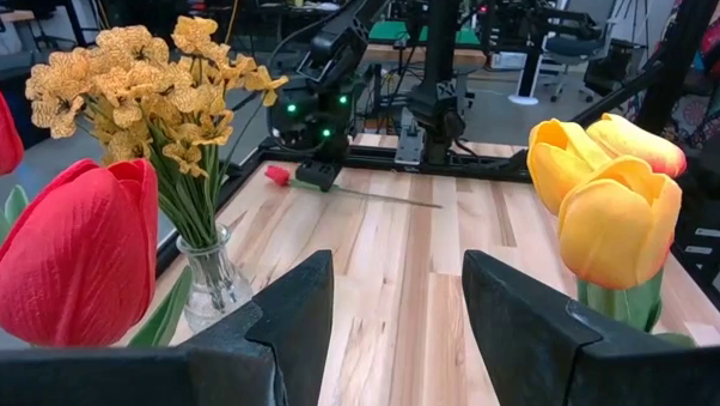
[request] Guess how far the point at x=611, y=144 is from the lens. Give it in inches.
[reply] 5.9 inches
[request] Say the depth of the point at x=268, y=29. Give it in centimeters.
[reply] 444.9 centimeters
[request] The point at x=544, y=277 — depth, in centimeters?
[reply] 53.5 centimeters
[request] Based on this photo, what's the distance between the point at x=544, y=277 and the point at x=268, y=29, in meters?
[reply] 4.630 meters
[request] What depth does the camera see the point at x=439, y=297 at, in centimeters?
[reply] 49.9 centimeters
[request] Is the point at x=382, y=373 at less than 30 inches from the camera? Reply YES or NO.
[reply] YES
